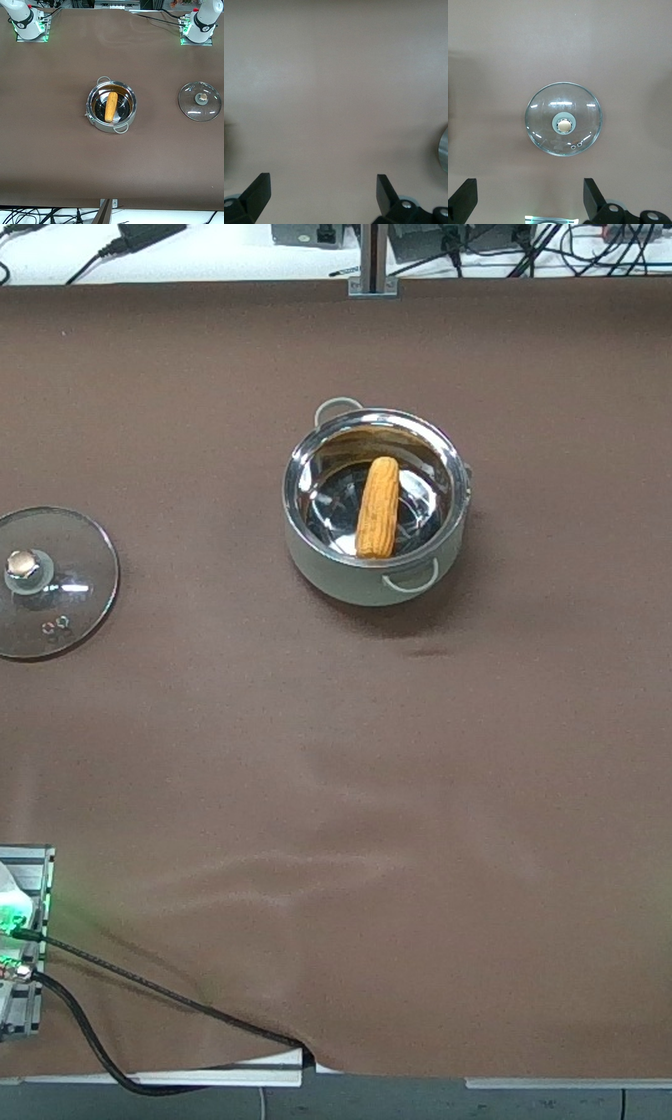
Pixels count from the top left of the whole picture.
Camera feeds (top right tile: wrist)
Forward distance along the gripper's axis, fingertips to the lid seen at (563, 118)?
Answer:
39.1 cm
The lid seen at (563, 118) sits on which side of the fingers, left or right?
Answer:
Right
